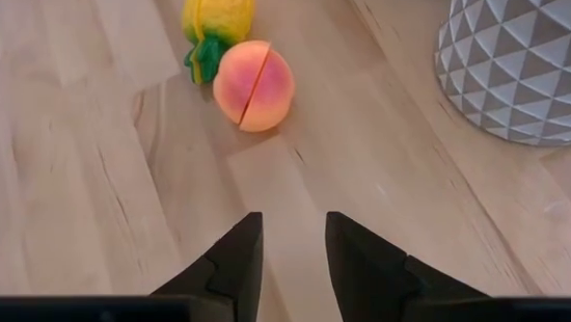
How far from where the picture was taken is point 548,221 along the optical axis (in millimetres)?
205

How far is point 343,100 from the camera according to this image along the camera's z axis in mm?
238

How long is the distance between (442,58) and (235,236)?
0.661 ft

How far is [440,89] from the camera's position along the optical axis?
0.237 m

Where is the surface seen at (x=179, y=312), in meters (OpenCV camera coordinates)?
(-0.011, 0.016, 0.034)

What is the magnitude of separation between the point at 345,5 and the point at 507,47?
0.425 feet

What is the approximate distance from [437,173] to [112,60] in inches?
9.89

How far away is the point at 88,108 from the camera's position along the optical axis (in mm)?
246

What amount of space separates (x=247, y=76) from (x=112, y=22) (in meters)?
0.156

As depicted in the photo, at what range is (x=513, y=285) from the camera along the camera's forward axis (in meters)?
0.195

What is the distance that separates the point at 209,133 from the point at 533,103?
19.0cm

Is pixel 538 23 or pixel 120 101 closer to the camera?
pixel 538 23

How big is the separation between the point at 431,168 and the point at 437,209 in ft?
0.086

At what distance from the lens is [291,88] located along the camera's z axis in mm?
214

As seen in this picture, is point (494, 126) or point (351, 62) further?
point (351, 62)

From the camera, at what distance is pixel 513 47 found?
16.7 centimetres

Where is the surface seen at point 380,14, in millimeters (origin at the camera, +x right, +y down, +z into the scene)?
(72, -111, 260)

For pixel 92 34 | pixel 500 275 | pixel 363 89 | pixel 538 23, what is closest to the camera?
pixel 538 23

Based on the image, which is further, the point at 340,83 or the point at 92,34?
the point at 92,34

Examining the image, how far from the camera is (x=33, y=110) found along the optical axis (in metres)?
0.247

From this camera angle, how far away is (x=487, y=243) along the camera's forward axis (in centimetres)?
20.3

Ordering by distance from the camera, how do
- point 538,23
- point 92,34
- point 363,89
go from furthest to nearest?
1. point 92,34
2. point 363,89
3. point 538,23

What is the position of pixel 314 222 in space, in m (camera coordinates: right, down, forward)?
(0.018, 0.039, 0.212)
